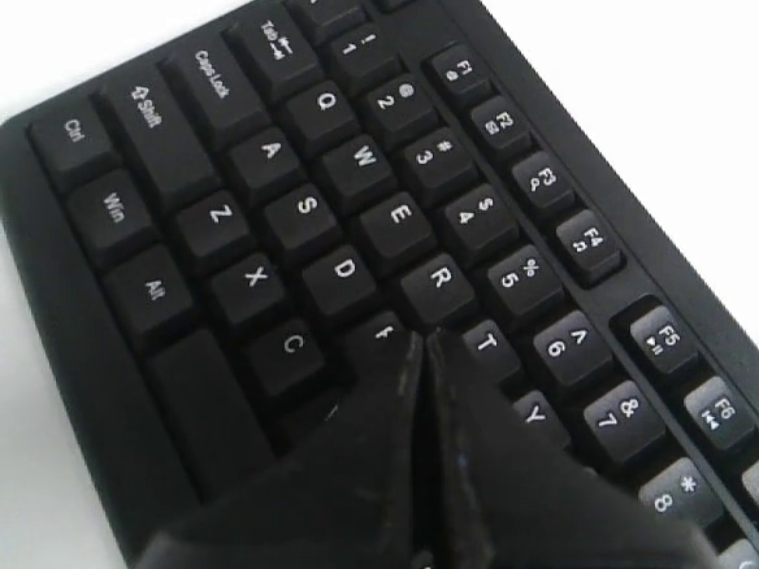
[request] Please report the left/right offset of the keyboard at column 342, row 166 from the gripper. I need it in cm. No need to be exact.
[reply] Left 2 centimetres
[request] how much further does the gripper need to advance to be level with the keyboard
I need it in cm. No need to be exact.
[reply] 6 centimetres
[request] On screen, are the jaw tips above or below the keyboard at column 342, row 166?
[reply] Below
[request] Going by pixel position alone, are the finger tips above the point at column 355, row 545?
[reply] Yes
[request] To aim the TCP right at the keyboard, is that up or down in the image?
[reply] Up
